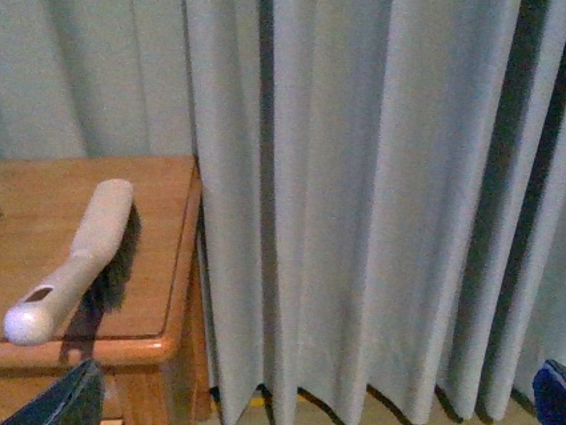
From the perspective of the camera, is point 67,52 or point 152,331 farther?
point 67,52

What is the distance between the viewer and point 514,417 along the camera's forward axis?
98.2 cm

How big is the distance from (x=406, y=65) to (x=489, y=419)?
2.267 ft

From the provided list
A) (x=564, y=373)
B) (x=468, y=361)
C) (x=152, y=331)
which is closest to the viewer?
(x=564, y=373)

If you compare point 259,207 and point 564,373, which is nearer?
point 564,373

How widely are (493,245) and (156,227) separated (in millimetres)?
523

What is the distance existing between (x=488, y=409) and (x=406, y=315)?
0.26 metres

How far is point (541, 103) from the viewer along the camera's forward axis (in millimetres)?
724

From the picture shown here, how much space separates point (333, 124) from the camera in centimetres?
75.8

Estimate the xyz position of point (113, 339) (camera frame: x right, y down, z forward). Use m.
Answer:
(-0.131, 0.098, 0.400)

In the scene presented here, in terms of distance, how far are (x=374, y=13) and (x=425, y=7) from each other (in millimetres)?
61

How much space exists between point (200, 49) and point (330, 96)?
18.5 centimetres

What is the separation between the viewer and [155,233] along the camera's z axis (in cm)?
55.1

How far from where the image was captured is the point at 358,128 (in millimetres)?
755

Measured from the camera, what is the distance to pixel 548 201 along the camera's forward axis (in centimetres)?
79.0

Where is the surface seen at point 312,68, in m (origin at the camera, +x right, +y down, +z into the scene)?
(0.036, -0.179, 0.683)

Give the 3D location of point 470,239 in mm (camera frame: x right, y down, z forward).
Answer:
(299, 43, 851)

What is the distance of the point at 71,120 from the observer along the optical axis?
0.73m

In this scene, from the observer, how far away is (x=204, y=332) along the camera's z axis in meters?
0.87

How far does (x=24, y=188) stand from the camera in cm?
65.8

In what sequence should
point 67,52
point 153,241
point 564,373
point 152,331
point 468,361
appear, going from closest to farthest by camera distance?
1. point 564,373
2. point 152,331
3. point 153,241
4. point 67,52
5. point 468,361

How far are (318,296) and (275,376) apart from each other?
0.16 metres

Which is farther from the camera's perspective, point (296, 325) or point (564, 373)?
point (296, 325)
